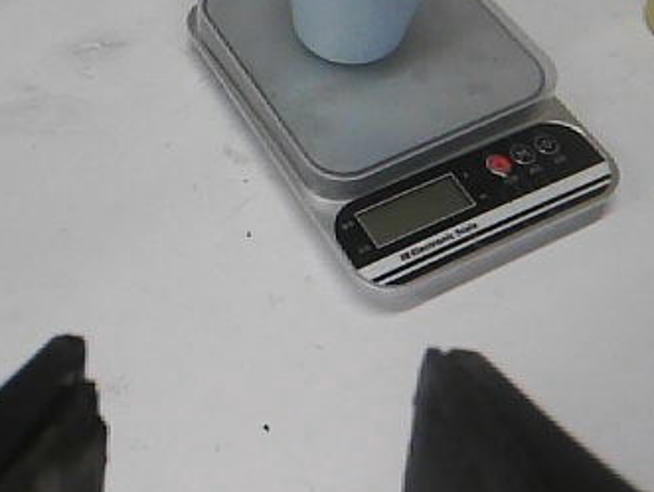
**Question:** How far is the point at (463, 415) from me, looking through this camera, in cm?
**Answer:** 10.9 cm

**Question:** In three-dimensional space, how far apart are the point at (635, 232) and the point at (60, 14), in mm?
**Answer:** 325 mm

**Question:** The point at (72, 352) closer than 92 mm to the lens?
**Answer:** no

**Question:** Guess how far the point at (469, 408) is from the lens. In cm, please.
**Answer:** 10.8 cm

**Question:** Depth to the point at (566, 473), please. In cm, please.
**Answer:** 9.1 cm

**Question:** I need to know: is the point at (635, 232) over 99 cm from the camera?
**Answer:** no

